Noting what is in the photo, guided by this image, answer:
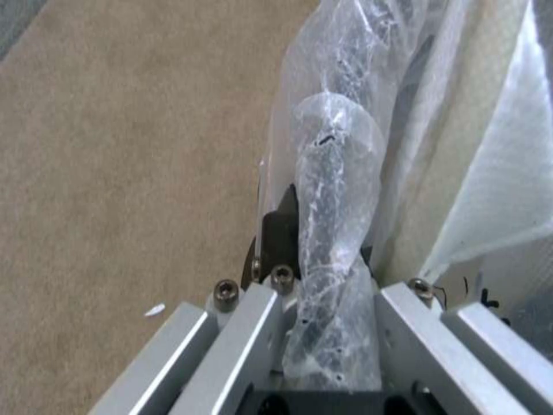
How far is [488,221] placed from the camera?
125 millimetres

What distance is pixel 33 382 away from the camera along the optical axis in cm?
34.8

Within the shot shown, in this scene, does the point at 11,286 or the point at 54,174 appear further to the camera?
the point at 54,174

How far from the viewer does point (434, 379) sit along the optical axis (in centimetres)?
6.8

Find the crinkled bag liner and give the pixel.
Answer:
(328, 230)

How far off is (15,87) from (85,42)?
14.4cm

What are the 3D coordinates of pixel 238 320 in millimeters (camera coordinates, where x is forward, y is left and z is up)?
(79, 11, -24)

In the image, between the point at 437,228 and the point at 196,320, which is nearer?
the point at 196,320

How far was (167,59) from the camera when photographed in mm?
591

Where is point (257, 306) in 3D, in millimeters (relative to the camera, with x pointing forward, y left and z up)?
(83, 6, -22)

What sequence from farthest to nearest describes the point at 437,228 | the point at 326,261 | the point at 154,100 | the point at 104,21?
1. the point at 104,21
2. the point at 154,100
3. the point at 437,228
4. the point at 326,261

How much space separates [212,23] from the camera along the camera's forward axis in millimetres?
653

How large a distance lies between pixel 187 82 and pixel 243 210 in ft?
0.83

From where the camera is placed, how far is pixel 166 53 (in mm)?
596

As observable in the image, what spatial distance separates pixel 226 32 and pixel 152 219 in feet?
1.27

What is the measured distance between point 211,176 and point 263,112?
15.6 cm

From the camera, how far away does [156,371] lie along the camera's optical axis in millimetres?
66

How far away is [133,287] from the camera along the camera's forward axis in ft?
1.34
